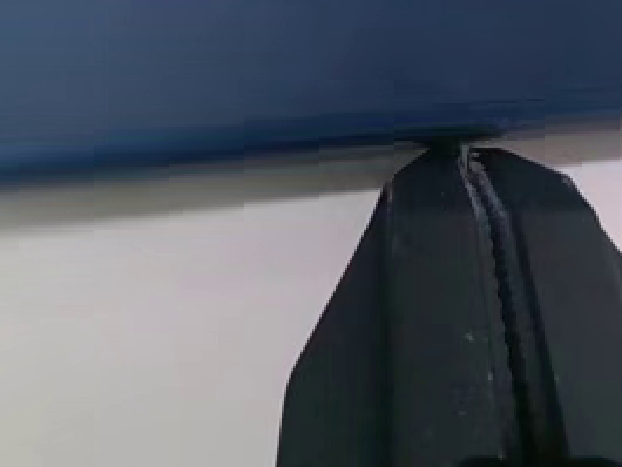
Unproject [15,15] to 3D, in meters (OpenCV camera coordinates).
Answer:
(-0.028, -0.021, 0.088)

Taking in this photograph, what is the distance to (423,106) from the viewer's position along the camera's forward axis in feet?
0.299

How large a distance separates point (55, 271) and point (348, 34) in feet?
0.125

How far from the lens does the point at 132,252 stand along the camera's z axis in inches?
3.84

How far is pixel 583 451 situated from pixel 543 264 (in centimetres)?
1.6

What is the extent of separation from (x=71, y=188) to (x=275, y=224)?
2.1 centimetres

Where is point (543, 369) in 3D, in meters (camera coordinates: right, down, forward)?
(0.016, 0.009, 0.063)

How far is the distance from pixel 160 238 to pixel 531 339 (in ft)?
0.149

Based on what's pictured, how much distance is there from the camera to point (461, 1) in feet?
0.301

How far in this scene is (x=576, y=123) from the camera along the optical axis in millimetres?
94

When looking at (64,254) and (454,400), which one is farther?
(64,254)

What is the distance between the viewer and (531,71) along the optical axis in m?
0.092

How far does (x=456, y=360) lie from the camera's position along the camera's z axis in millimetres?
63

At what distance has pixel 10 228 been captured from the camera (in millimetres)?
96

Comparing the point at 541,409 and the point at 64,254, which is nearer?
the point at 541,409

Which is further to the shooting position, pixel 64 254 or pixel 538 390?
pixel 64 254

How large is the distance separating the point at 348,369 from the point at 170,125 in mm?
33

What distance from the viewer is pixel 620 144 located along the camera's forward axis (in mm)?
103

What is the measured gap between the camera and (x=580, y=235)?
71 mm

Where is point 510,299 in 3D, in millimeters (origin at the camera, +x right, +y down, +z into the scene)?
(15, 5, 69)
